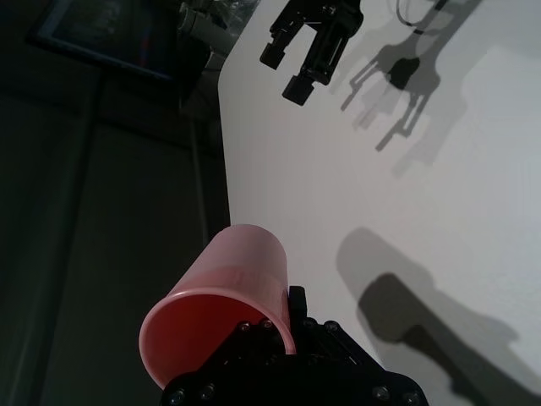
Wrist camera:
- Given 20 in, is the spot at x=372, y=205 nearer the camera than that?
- Yes
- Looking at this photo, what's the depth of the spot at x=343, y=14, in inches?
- Around 9.7 in
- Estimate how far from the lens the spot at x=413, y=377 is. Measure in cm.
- Around 24.2 cm
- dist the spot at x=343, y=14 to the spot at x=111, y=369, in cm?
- Around 84.4 cm
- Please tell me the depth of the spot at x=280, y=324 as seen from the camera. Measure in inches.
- Around 5.0 in
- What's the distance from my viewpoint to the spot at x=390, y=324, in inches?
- Around 10.5 in
